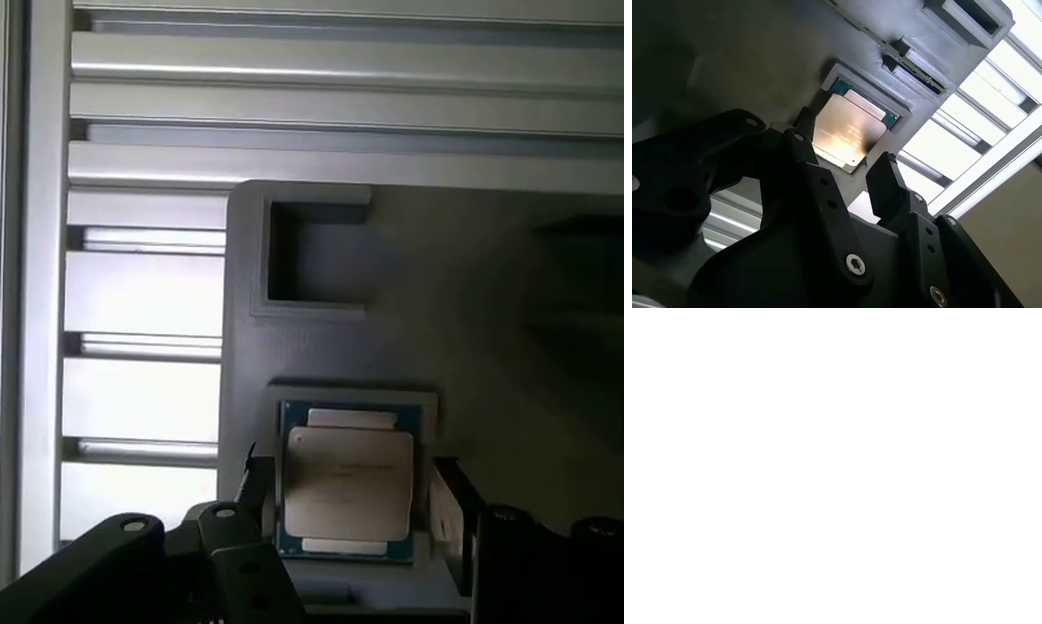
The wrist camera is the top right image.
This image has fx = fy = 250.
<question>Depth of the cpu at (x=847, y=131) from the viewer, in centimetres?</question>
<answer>around 15.9 centimetres</answer>
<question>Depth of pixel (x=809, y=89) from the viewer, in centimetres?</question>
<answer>around 16.0 centimetres</answer>
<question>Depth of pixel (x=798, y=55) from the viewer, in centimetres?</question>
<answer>around 15.0 centimetres</answer>
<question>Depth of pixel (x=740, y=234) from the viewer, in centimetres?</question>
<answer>around 23.9 centimetres</answer>
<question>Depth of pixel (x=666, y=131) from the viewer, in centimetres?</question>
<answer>around 17.5 centimetres</answer>
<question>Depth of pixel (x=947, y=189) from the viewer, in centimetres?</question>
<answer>around 21.5 centimetres</answer>
